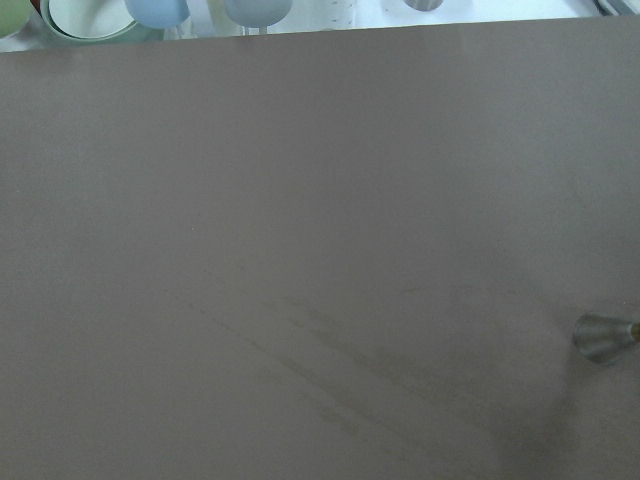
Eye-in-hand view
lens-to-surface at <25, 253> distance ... 0.391 metres
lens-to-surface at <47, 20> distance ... 0.527 metres
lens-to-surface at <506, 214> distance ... 0.402 metres
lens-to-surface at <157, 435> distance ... 0.345 metres
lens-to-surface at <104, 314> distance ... 0.374 metres
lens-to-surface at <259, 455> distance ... 0.341 metres
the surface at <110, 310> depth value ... 0.375 metres
